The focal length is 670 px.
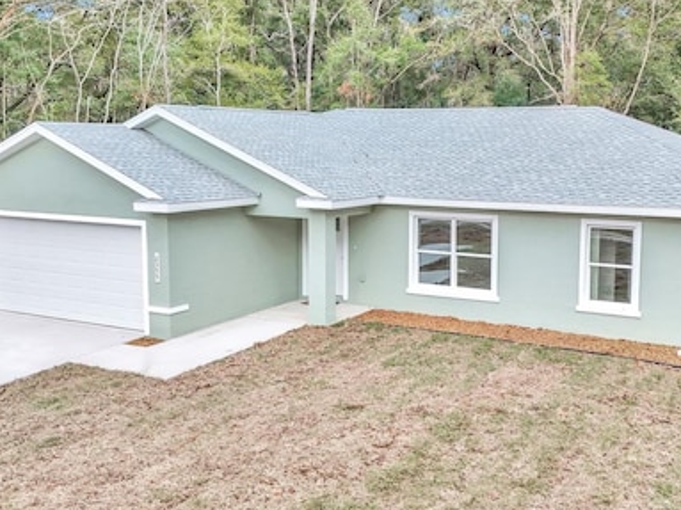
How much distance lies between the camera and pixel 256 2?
107 feet

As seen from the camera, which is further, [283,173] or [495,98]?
[495,98]

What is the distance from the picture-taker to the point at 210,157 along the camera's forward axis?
42.5 feet

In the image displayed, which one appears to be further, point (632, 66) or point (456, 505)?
point (632, 66)

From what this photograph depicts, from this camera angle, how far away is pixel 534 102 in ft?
106

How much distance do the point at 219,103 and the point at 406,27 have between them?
373 inches

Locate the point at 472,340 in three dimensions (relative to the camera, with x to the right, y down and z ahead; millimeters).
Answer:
(2172, 1402, 10885)

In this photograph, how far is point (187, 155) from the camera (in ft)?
43.6

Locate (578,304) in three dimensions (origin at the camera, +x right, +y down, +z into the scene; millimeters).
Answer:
(3964, 829, 10842)

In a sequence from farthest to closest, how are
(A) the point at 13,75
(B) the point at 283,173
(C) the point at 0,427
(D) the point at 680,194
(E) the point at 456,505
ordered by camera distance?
1. (A) the point at 13,75
2. (B) the point at 283,173
3. (D) the point at 680,194
4. (C) the point at 0,427
5. (E) the point at 456,505

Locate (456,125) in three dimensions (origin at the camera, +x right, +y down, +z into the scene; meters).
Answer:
(2.73, -3.06, 15.45)

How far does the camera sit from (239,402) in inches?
330

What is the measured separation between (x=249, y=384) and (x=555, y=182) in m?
6.17

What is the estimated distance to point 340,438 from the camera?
7.22m

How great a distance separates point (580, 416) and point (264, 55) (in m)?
28.2

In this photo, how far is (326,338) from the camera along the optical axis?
436 inches

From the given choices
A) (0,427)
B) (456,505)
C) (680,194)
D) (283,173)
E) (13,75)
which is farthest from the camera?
(13,75)

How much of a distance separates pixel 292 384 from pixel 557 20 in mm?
26302

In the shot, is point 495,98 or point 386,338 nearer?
point 386,338

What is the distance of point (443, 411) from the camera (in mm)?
7908

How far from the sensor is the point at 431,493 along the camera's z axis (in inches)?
236

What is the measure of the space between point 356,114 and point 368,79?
1376 centimetres

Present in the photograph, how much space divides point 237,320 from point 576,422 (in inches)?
263
